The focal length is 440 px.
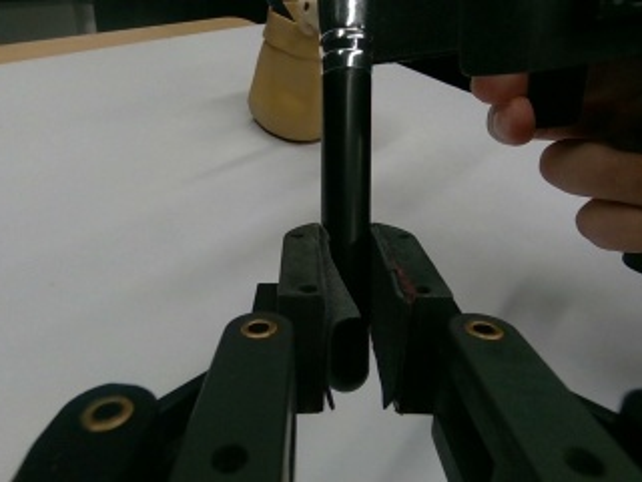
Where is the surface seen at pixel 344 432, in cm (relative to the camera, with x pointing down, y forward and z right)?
(7.1, 16.2, 0.8)

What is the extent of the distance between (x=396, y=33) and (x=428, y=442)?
14.5 cm

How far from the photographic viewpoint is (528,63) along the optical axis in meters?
0.084

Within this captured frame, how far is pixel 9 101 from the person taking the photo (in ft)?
0.967

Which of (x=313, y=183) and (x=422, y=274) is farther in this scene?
(x=313, y=183)

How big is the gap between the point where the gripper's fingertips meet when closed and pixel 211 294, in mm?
103

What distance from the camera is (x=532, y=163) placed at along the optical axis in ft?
1.190

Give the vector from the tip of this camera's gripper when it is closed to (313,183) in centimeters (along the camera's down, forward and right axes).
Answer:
(-4.5, 16.9, -1.0)

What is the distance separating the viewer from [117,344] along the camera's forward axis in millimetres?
171

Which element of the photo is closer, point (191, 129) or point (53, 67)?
point (191, 129)

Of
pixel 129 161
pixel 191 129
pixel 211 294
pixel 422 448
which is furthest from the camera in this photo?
pixel 191 129

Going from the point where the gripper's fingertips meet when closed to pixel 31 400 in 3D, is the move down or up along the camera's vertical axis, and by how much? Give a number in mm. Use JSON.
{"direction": "down", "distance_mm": 48}

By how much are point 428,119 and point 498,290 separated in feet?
0.681

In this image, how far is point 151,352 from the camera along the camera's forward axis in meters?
0.171

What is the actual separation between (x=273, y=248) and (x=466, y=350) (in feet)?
0.579

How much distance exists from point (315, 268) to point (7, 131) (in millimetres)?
285

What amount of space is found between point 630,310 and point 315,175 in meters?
0.198

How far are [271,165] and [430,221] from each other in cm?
10.9

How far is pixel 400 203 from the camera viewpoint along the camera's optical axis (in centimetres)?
28.4

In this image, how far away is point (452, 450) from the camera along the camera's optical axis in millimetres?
63

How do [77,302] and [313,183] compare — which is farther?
[313,183]

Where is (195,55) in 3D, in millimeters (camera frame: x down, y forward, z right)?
(-182, 420, -123)

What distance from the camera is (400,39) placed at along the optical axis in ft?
0.449

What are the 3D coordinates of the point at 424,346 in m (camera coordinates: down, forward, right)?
(0.017, 0.071, 0.016)

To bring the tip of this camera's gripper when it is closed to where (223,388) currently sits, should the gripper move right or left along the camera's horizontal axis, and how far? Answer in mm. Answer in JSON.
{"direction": "left", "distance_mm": 17}

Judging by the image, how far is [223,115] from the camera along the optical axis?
13.12 inches

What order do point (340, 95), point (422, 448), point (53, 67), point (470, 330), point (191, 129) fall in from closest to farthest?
point (470, 330) < point (340, 95) < point (422, 448) < point (191, 129) < point (53, 67)
